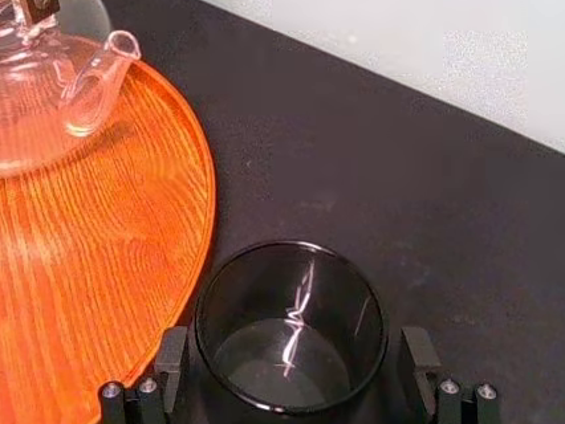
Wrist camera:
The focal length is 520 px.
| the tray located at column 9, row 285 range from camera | 24 cm |
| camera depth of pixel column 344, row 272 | 21 cm |
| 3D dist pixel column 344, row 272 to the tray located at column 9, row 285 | 16 cm |
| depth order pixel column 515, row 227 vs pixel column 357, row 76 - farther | pixel column 357, row 76 |
